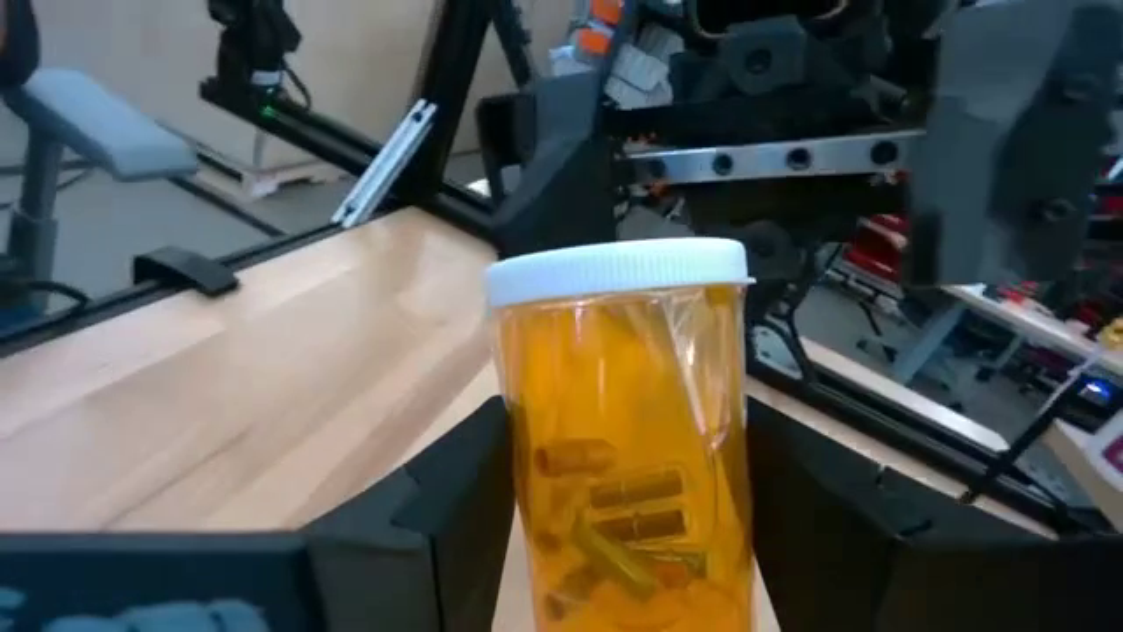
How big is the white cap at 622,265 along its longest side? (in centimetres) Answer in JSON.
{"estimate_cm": 4.3}
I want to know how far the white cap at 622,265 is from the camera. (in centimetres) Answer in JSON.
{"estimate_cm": 8.6}
